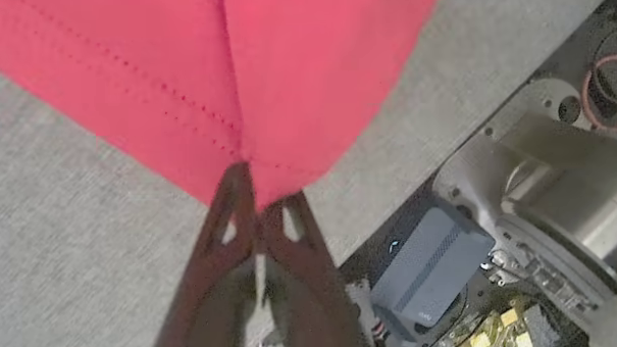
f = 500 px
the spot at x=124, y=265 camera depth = 6.8 inches
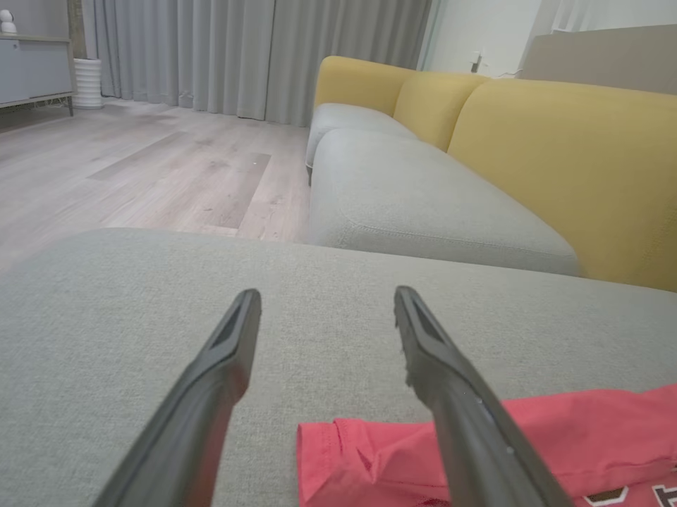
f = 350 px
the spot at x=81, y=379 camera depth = 8.9 inches
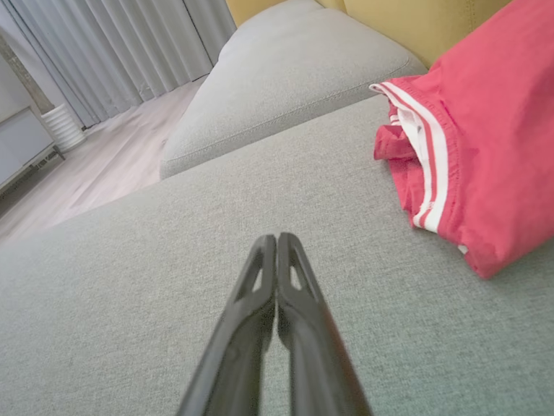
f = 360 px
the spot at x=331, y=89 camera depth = 25.3 inches
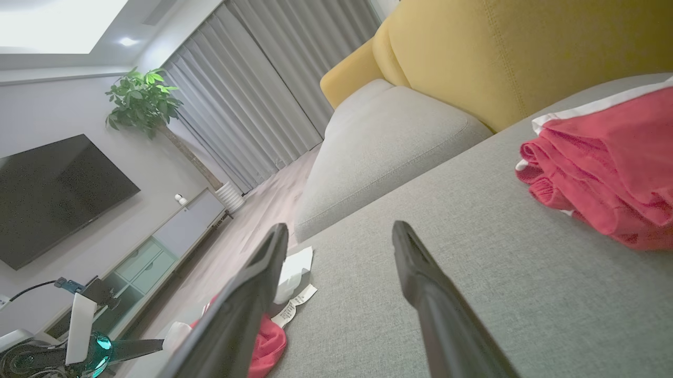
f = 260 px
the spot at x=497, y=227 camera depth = 9.5 inches
